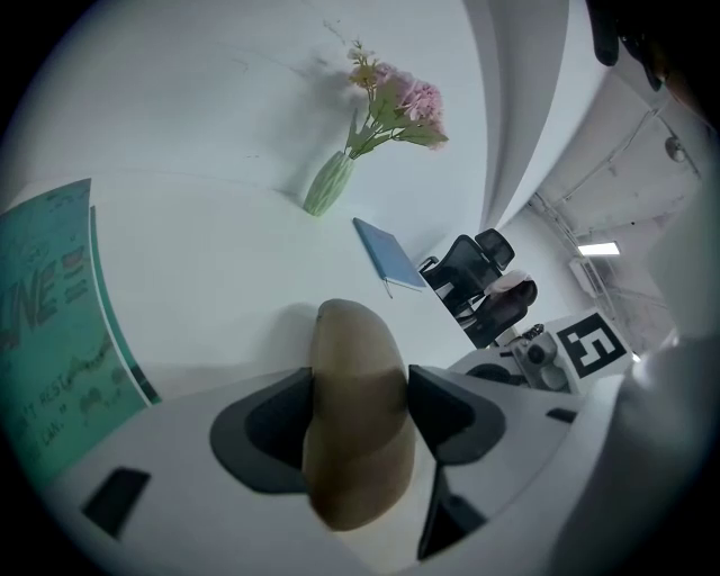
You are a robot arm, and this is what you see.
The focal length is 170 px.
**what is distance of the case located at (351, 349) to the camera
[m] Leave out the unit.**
0.094

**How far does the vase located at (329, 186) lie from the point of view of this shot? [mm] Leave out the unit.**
270

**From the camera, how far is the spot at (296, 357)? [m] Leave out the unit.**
0.133

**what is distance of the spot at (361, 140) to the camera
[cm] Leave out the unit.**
22.3

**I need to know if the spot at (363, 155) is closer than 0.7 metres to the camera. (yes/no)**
Yes

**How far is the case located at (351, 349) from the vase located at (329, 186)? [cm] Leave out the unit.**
28.3

